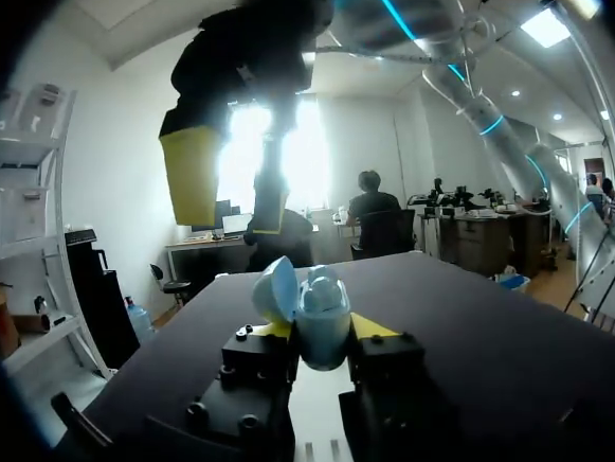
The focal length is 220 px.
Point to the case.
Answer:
[323,327]

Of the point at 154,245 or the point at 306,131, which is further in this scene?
the point at 306,131

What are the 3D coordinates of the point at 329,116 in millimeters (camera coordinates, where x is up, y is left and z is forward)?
(1492, -270, 2613)

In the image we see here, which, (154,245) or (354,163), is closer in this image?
(154,245)

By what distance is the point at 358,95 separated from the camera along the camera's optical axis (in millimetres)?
2602

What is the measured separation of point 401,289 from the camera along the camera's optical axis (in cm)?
41.6

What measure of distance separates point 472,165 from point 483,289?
9.889 ft

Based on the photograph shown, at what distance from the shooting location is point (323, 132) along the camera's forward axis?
8.646 feet

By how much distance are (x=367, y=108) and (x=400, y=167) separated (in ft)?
3.067

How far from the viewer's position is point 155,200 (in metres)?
2.003

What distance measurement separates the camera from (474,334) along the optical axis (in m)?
0.209

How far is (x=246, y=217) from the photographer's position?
7.379ft

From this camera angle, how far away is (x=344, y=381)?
0.619 feet

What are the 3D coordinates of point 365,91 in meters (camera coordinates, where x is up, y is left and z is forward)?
(1.906, -0.764, 2.539)

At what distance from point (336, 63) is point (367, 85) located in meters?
0.637

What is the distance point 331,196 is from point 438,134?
168.3 centimetres

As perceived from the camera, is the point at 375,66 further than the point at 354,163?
No

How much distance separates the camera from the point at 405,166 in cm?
270.9
